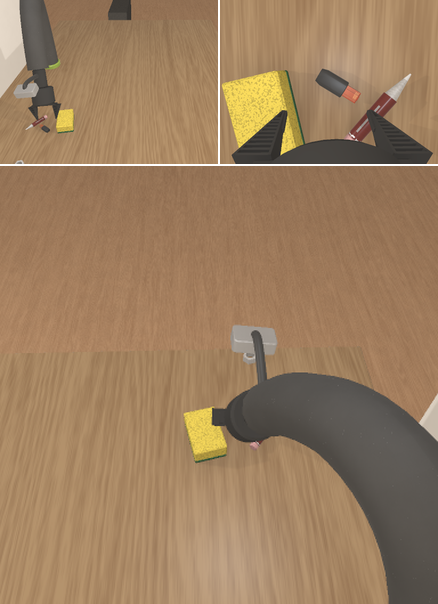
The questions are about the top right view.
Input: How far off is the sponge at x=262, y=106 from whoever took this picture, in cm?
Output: 15.7 centimetres.
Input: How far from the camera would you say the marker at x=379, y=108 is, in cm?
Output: 16.8 centimetres.
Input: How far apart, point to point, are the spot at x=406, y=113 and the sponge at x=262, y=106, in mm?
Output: 139 millimetres.
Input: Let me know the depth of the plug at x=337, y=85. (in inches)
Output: 6.7 inches.
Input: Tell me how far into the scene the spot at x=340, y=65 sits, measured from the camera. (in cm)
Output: 18.1 centimetres.
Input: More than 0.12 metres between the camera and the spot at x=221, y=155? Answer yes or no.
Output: Yes.
